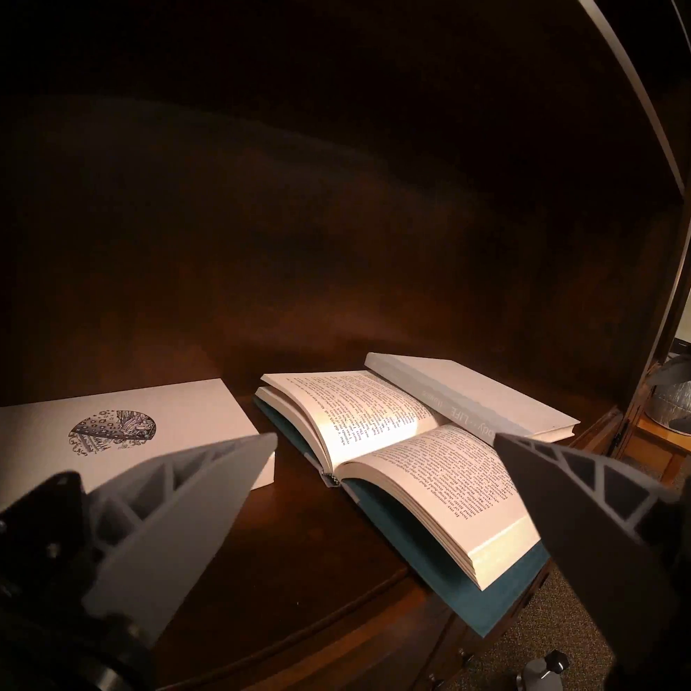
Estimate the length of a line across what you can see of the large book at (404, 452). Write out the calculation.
Physical span ~ 28.1 cm
Opposite edges: (299, 373), (531, 547)
Span in the image = sqrt((531 - 299)**2 + (547 - 373)**2) = 290 px
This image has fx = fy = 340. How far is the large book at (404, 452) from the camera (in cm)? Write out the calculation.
Depth = focal length * physical span / span in the image = 340 * 28.1 / 290 = 32.9 cm
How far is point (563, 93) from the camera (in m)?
0.275
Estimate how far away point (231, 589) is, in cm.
19.1
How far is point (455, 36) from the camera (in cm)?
22.4
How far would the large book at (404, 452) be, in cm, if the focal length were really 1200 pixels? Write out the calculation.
Depth = focal length * physical span / span in the image = 1200 * 28.1 / 290 = 116.3 cm
